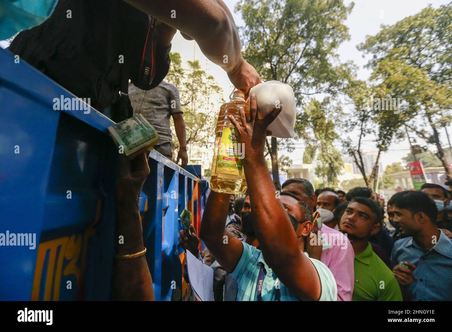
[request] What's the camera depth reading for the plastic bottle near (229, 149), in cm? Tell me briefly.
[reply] The plastic bottle near (229, 149) sits 88.1 centimetres from the camera.
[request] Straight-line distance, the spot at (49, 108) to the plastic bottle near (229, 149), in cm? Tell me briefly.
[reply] The 3D distance between the spot at (49, 108) and the plastic bottle near (229, 149) comes to 47.7 centimetres.
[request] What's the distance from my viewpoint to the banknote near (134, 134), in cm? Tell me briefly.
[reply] The banknote near (134, 134) appears at a camera distance of 67.3 centimetres.
